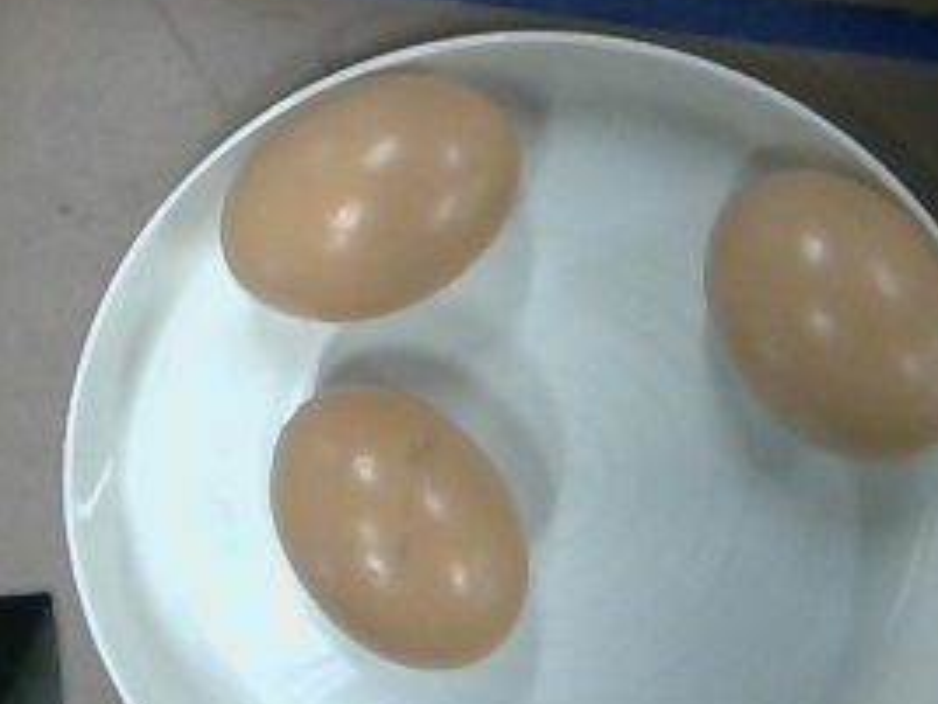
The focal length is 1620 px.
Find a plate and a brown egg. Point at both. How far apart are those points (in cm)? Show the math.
Plate: at (764, 621), depth ≈ 32.5 cm
Brown egg: at (365, 201), depth ≈ 28.9 cm
Difference in the image plane ≈ 11.7 cm
Depth difference = 32.5 - 28.9 = 3.6 cm
Total distance = √(difference in the image plane² + depth difference²) = √(11.7² + 3.6²) = 12.2 cm
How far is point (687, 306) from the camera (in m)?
0.317
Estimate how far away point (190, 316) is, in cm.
32.2
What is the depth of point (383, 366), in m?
0.323
